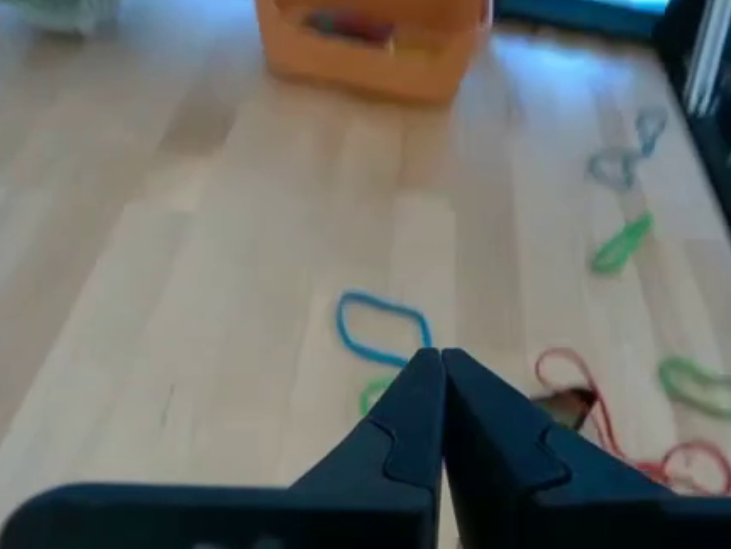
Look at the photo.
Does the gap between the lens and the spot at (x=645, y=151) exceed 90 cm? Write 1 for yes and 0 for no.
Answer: 0
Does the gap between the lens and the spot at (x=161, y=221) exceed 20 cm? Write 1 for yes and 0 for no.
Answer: 1
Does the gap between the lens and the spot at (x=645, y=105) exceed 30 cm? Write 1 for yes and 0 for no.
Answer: 1
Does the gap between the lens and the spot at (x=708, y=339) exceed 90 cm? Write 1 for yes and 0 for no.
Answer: 0
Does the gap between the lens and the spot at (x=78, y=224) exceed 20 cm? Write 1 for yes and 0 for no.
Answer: 1
